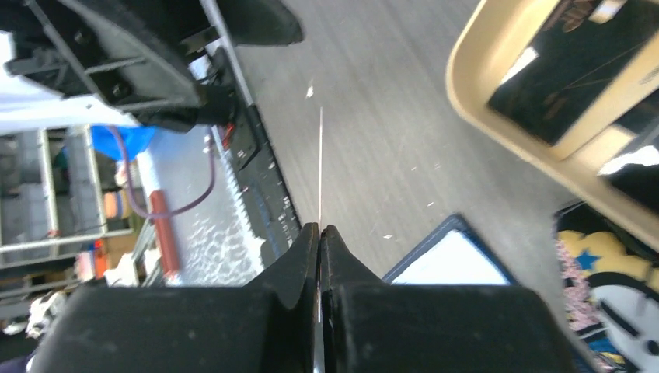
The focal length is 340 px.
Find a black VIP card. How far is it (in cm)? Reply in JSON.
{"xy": [594, 34], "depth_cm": 19.1}
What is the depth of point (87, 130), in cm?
375.0
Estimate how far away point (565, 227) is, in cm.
19.6
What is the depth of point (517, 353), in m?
0.030
